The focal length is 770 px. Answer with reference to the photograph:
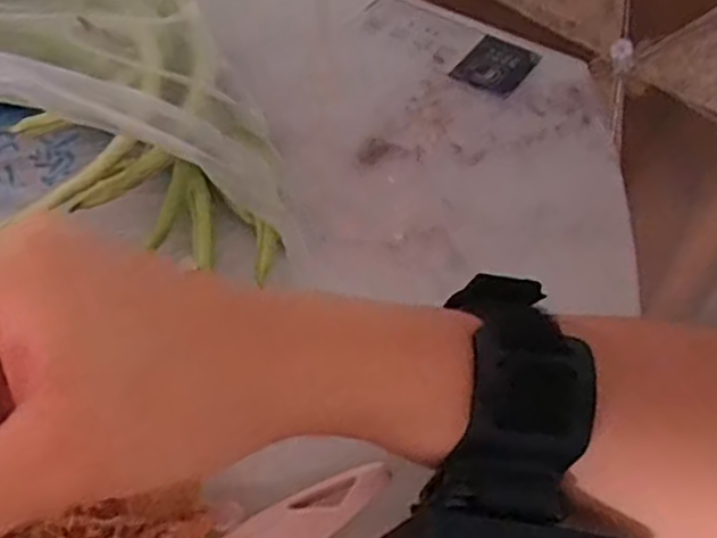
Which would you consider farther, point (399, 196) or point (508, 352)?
point (399, 196)

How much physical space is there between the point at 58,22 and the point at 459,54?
217 millimetres

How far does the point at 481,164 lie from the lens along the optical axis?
0.382 meters

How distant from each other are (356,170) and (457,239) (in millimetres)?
62

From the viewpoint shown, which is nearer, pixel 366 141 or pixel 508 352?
pixel 508 352

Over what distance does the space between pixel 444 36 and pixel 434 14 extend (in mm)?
28

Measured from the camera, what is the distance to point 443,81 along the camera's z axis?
424 millimetres

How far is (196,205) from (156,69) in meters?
0.060

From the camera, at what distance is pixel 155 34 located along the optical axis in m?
0.347

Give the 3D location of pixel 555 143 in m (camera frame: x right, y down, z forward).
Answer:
(0.101, -0.064, 0.395)

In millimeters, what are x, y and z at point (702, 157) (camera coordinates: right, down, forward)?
(370, -120, 824)

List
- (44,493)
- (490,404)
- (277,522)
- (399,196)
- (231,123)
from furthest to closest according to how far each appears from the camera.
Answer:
(399,196), (231,123), (277,522), (490,404), (44,493)

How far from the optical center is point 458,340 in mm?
218

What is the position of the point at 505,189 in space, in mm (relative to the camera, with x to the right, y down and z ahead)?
(71, -39, 373)

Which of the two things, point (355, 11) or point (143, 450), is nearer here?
point (143, 450)

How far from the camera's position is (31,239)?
172 mm

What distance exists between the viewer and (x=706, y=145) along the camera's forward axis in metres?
0.815

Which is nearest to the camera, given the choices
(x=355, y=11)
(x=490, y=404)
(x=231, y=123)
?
(x=490, y=404)

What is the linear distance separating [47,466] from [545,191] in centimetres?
27.1

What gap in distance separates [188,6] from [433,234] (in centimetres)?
15.6

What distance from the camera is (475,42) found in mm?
444

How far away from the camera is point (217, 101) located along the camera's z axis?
325 mm

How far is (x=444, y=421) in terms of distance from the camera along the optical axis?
8.40 inches
